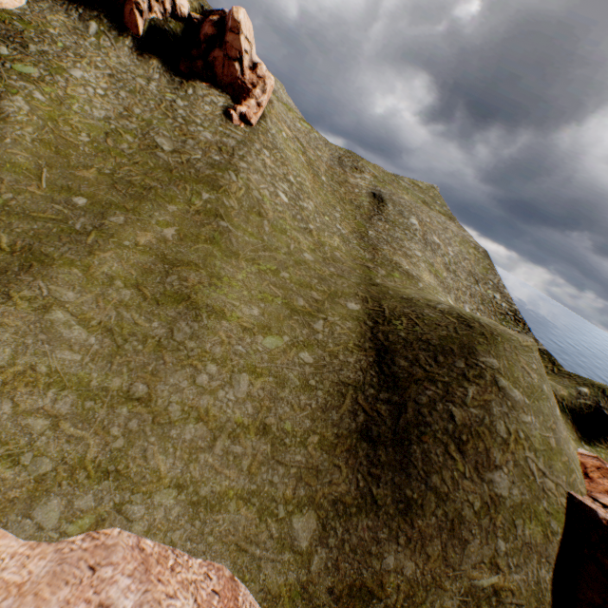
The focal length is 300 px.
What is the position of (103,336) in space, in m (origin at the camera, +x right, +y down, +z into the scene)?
(-10.31, 1.68, 15.59)

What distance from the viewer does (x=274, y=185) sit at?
32.2 metres

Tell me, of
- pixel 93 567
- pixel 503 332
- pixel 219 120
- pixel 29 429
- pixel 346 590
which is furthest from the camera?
pixel 219 120

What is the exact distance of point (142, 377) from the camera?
1527 centimetres

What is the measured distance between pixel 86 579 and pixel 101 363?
27.3 feet

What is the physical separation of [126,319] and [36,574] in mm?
10472

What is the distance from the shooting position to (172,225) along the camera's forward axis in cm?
2228

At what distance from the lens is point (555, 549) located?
16438mm

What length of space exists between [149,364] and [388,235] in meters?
33.9

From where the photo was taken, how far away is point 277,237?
27922 mm

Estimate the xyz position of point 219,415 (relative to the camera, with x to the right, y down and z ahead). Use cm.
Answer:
(-438, 581, 1583)

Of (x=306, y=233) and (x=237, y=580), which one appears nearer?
(x=237, y=580)

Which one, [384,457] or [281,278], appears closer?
[384,457]

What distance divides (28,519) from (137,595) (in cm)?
473

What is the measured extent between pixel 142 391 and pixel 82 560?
6.34 metres

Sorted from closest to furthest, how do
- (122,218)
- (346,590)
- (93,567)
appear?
(93,567) < (346,590) < (122,218)

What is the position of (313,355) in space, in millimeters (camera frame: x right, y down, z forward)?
(606, 3475, 20406)

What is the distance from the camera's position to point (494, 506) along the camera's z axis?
1590 cm

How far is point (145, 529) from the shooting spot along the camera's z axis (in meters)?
12.1

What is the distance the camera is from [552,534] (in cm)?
1666

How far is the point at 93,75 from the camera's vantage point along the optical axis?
27984 millimetres

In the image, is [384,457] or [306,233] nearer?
[384,457]

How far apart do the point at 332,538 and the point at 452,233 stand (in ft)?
171
